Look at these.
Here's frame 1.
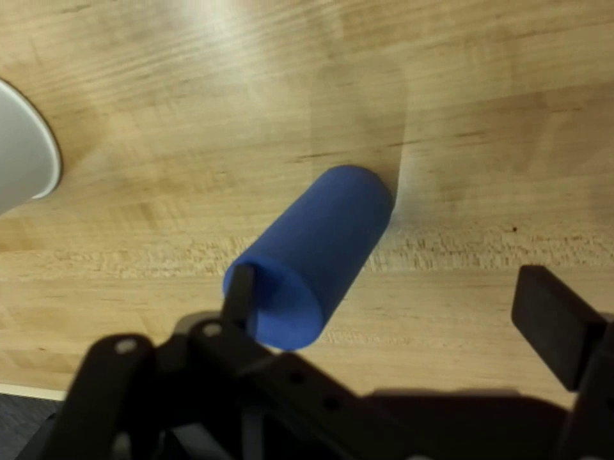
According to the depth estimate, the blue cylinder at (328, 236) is 161 millimeters from the camera.
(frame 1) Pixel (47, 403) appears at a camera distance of 2796 millimeters.
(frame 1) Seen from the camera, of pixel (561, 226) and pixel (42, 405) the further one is pixel (42, 405).
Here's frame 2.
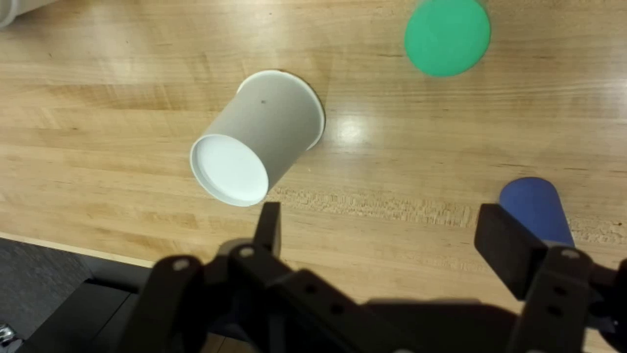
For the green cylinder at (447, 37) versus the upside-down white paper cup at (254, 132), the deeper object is the upside-down white paper cup.
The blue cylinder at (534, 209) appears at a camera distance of 235 millimeters.
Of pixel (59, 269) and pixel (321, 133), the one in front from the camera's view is pixel (321, 133).
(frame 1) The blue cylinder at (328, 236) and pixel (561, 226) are 96 millimeters apart.
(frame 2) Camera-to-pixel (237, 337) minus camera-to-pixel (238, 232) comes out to 2092 millimeters.
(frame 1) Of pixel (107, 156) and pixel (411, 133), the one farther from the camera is pixel (107, 156).
